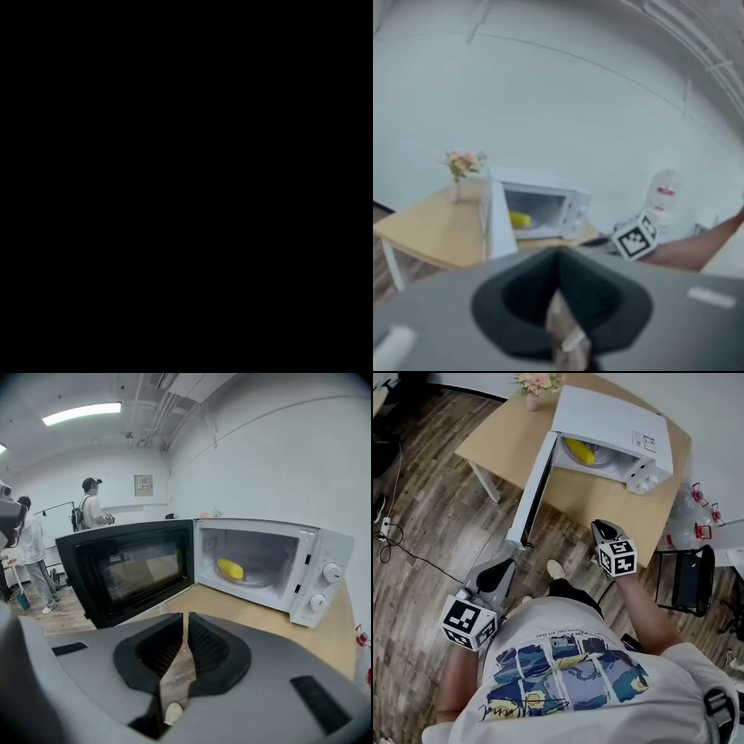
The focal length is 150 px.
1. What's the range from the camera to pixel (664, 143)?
1.58 m
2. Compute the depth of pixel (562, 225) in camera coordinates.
0.69 m
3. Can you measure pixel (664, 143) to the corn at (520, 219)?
1.88 m
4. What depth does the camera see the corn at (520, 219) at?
0.59 m
